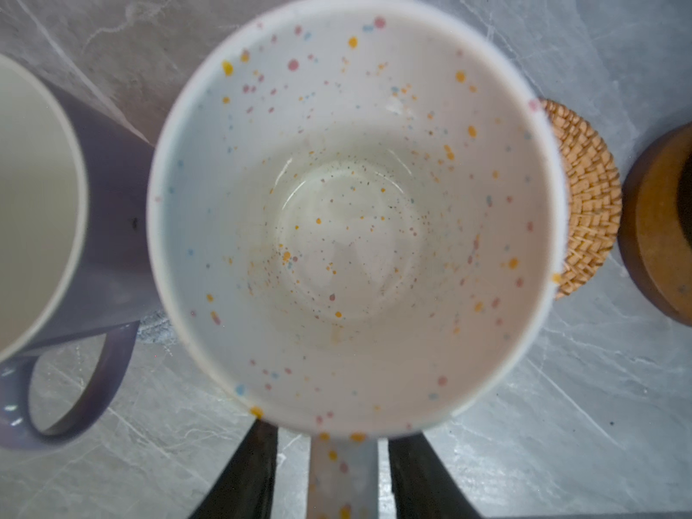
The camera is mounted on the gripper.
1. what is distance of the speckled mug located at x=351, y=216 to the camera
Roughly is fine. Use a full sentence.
In this image, the depth of the speckled mug located at x=351, y=216 is roughly 6 inches.
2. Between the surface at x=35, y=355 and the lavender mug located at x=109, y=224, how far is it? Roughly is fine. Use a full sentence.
Going straight from the lavender mug located at x=109, y=224 to the surface at x=35, y=355 covers 2 inches.
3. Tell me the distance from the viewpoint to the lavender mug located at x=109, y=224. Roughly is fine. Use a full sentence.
Relative to the camera, the lavender mug located at x=109, y=224 sits at a depth of 3 inches.
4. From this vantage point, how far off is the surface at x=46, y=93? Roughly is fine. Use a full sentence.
The distance from the camera to the surface at x=46, y=93 is 3 inches.
